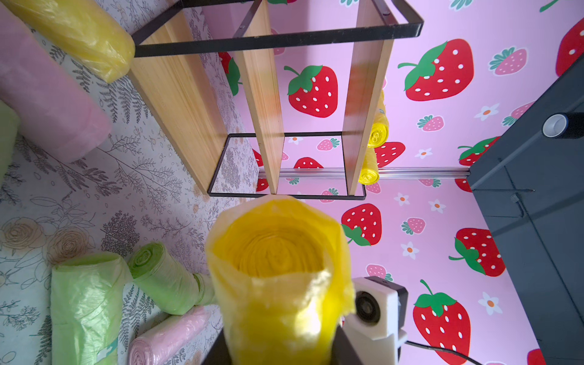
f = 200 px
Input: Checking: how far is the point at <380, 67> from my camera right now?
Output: 23.8 cm
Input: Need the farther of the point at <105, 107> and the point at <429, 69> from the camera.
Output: the point at <429, 69>
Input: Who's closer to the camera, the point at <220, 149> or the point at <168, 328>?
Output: the point at <168, 328>
